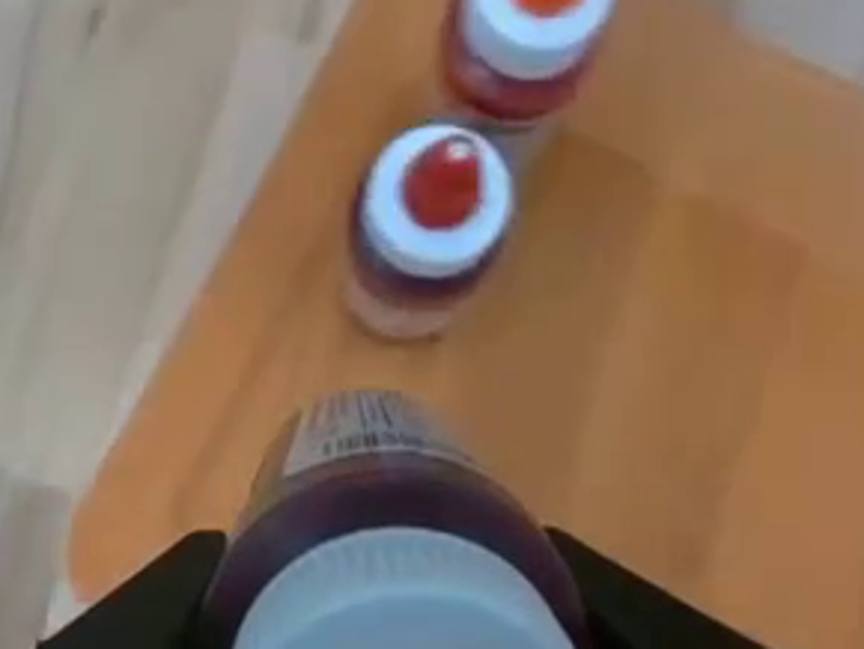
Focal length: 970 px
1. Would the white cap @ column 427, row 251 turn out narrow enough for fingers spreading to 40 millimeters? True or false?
True.
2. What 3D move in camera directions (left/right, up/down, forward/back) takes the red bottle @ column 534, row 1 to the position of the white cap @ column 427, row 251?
Left by 20 millimeters, then down by 47 millimeters, then forward by 3 millimeters.
